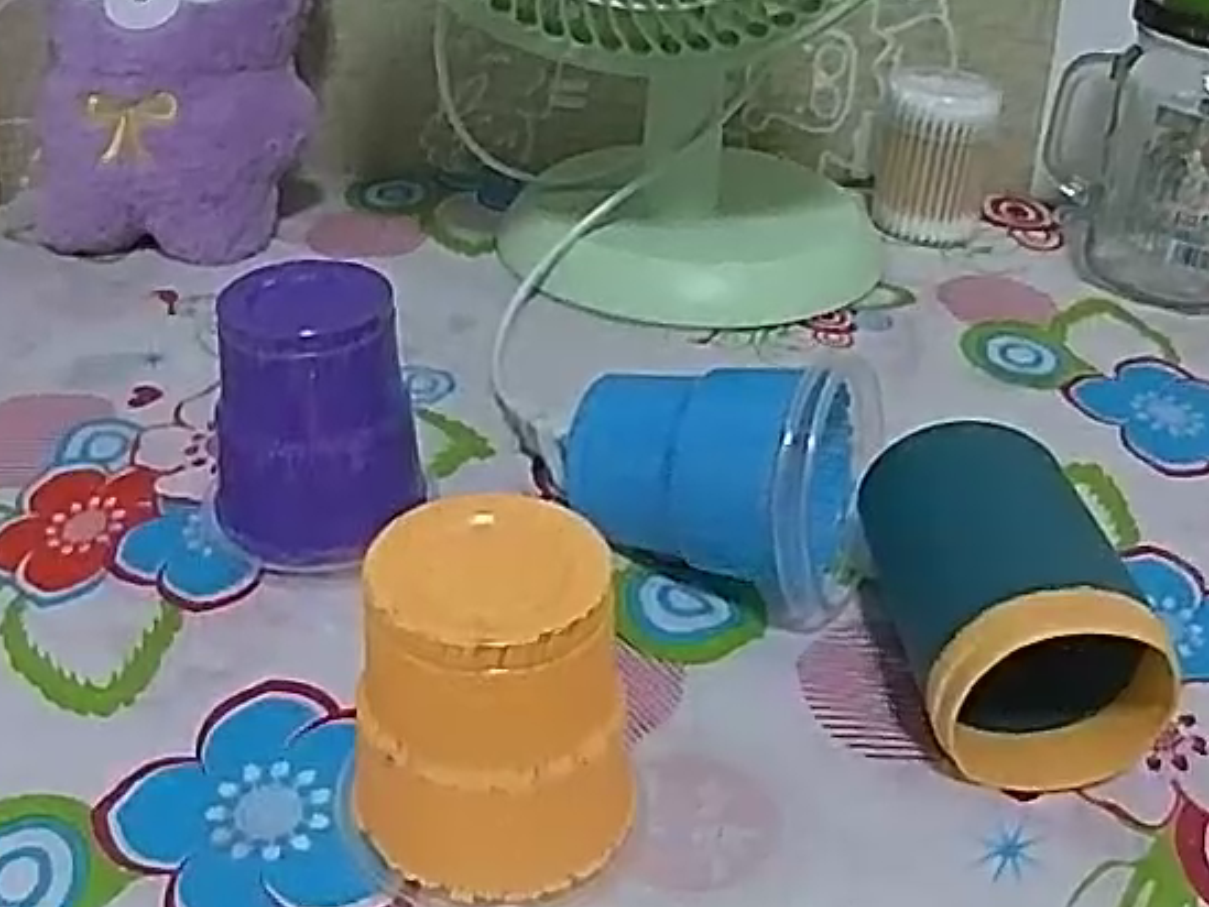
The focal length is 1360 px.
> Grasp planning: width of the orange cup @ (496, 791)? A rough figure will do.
57 millimeters
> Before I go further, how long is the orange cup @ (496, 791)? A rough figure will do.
91 millimeters
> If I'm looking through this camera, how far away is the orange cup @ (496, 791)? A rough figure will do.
284 millimeters
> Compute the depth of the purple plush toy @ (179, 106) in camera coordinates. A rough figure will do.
555 millimeters
